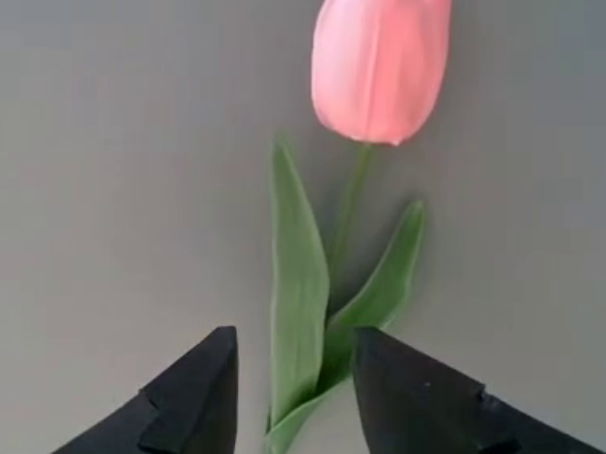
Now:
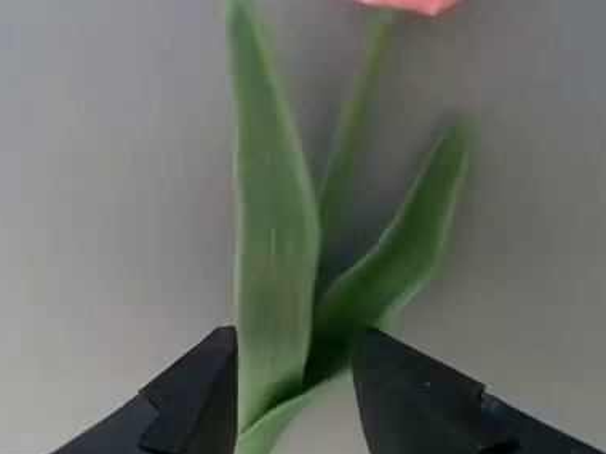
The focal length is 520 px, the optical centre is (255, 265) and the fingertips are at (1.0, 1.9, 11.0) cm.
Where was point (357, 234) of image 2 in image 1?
[349, 283]
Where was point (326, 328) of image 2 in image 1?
[332, 348]
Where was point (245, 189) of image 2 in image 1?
[279, 253]
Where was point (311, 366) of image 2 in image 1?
[323, 377]
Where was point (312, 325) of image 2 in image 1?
[323, 345]
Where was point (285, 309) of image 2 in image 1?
[305, 333]
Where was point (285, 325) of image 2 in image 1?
[305, 345]
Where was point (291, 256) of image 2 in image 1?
[309, 297]
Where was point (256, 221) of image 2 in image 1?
[286, 274]
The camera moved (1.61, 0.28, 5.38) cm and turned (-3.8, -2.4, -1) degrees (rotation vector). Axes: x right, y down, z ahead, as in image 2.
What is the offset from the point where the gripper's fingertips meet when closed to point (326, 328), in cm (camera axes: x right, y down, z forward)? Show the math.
Match in image 1: (332, 348)
Lens distortion: small
Corrected for the turn = (332, 348) rotated by (3.8, 2.4, 1) degrees = (353, 315)
Disparity in x = 353 - 326 = 27 px
Pixels from centre = 353 - 255 = 98 px
Depth = (focal length * move right - pixels from centre * move ahead) / disparity = (520 * 1.61 - 98 * 5.38) / 27 = (837.2 - 527.24) / 27 = 309.96 / 27 = 11.5 cm
Right of the camera = (x - centre x) * depth / focal length = (326 - 255) * 11.5 / 520 = 1.6 cm
Down from the camera = (y - centre y) * depth / focal length = (328 - 265) * 11.5 / 520 = 1.4 cm
From the fingertips = (right, down, depth) - fingertips = (1.6, 1.4, 11.5) - (1.0, 1.9, 11.0) = (0.6, -0.5, 0.5) cm
Would the fingertips close on that exact spot? maybe
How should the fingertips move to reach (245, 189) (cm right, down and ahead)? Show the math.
Match in image 1: (279, 253)
Lens distortion: small
Corrected for the turn = (279, 253) rotated by (3.8, 2.4, 1) degrees = (302, 219)
Disparity in x = 302 - 245 = 57 px
Pixels from centre = 302 - 255 = 47 px
Depth = (focal length * move right - pixels from centre * move ahead) / disparity = (520 * 1.61 - 47 * 5.38) / 57 = (837.2 - 252.86) / 57 = 584.34 / 57 = 10.3 cm
Right of the camera = (x - centre x) * depth / focal length = (245 - 255) * 10.3 / 520 = -0.2 cm
Down from the camera = (y - centre y) * depth / focal length = (189 - 265) * 10.3 / 520 = -1.5 cm
From the fingertips = (right, down, depth) - fingertips = (-0.2, -1.5, 10.3) - (1.0, 1.9, 11.0) = (-1.2, -3.4, -0.7) cm
Would the fingertips close on that exact spot? no
